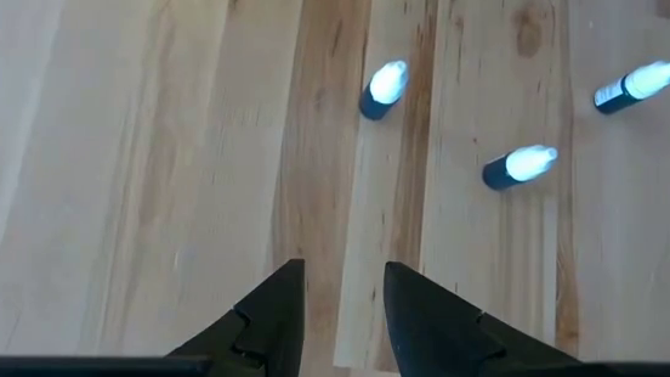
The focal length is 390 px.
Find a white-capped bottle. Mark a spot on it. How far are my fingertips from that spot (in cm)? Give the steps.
Where the fingertips would meet: pixel (352, 282), depth ≈ 11.0 cm
White-capped bottle: pixel (524, 164), depth ≈ 21.3 cm
Forward = object depth − fingertip depth = 21.3 − 11.0 = 10.3 cm
Right of the fingertips ≈ 10.4 cm
Down from the fingertips ≈ -4.6 cm
Total distance = √(forward² + right² + down²) = √(10.3² + 10.4² + (-4.6)²) = 15.3 cm
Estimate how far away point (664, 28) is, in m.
0.28
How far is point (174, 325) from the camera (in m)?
0.21
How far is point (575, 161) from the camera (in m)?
0.26
